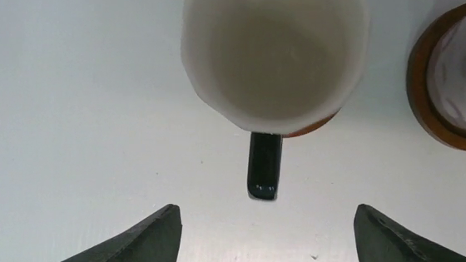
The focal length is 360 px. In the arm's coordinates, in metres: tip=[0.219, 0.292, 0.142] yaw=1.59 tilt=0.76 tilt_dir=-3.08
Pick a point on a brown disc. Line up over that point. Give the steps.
Brown disc: pixel (453, 136)
Where the gripper would land: (270, 197)
Error right in the image ≈ 0.133 m
Error up in the image ≈ 0.026 m
Image right, in the arm's axes = (cos(yaw), sin(yaw)) = (cos(1.59), sin(1.59)) = (-0.019, 1.000)
Image up, in the arm's axes = (-sin(yaw), cos(yaw)) = (-1.000, -0.019)
Move = error right * image right + error up * image up = 0.133 * (-0.019, 1.000) + 0.026 * (-1.000, -0.019) = (-0.029, 0.133) m
New position = tip + move = (0.219, 0.292) + (-0.029, 0.133) = (0.190, 0.425) m
Length of the move = sqrt((-0.029)^2 + 0.133^2) = 0.136 m
Lined up before the move (within 0.02 m)? 0.136 >= 0.02, so no
